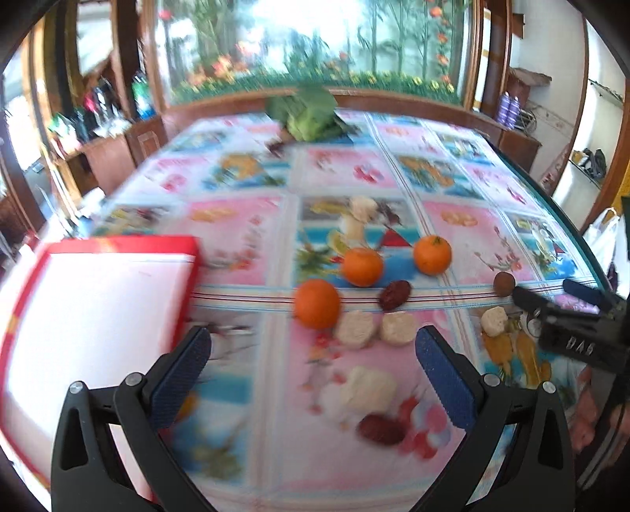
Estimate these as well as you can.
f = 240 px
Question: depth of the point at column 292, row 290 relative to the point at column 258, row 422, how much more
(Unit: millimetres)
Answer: 66 mm

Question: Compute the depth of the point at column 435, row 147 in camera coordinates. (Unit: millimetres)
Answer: 398 mm

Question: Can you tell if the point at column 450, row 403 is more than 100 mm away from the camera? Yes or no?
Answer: no

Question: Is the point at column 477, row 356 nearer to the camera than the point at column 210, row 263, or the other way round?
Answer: the point at column 477, row 356

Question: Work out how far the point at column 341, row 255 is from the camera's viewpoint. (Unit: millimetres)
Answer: 206 mm

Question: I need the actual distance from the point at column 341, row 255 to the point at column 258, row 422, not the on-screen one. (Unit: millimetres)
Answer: 145 mm

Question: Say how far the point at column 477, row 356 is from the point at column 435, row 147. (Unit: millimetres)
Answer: 412 mm

